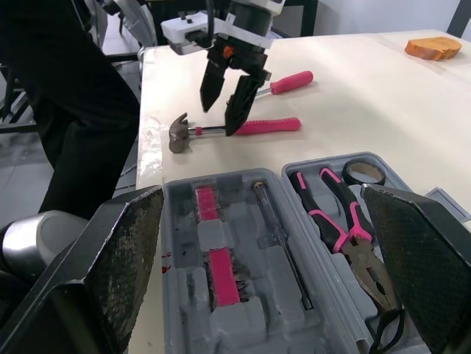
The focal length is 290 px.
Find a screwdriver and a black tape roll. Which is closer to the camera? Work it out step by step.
Screwdriver: at (298, 80), depth: about 47.9 cm
Black tape roll: at (358, 171), depth: about 30.7 cm
Comparison: 30.7 < 47.9
Closer: black tape roll
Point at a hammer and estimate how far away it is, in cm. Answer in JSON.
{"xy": [180, 133], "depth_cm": 38.0}
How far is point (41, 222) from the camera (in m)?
0.334
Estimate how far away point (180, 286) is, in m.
0.219
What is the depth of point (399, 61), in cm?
58.2
